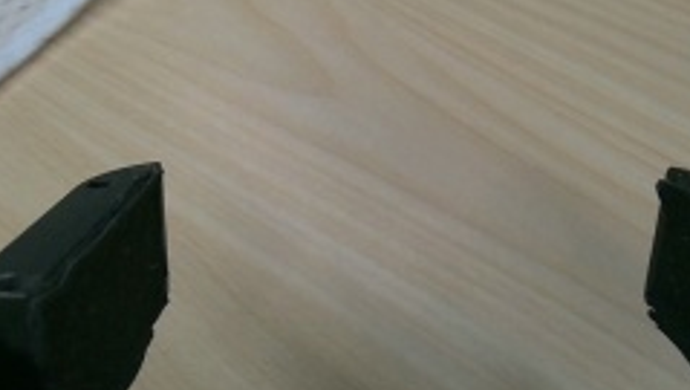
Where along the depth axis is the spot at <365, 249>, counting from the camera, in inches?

It's roughly 5.6 in from the lens.

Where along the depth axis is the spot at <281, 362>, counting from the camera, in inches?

It's roughly 5.2 in from the lens.

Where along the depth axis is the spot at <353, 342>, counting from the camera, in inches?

It's roughly 5.2 in from the lens.

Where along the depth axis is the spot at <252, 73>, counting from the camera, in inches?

It's roughly 6.6 in from the lens.

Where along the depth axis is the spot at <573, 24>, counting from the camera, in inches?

It's roughly 6.8 in from the lens.

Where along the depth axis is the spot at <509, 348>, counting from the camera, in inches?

It's roughly 5.2 in from the lens.

